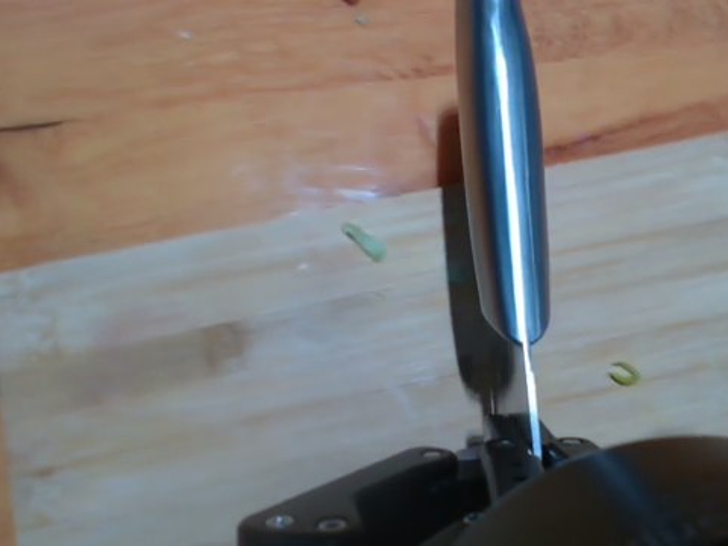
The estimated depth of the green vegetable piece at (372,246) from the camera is 270 millimeters.
